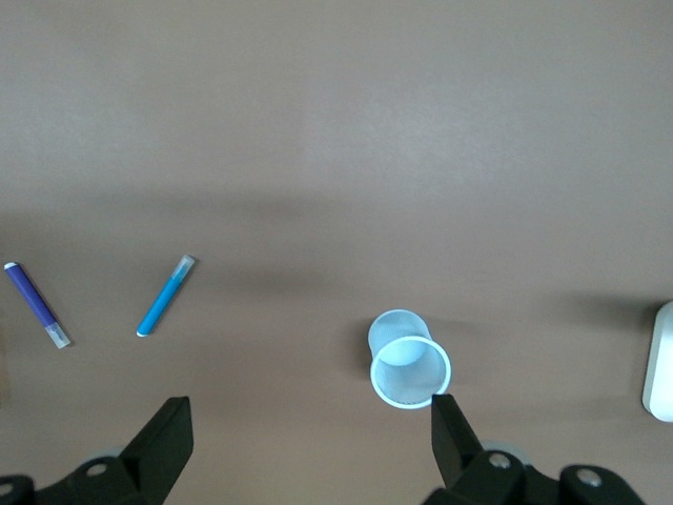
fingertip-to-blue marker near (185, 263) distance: 0.42 m
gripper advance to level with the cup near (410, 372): 0.35 m
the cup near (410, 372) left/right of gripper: right
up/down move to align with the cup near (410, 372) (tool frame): down 0.14 m
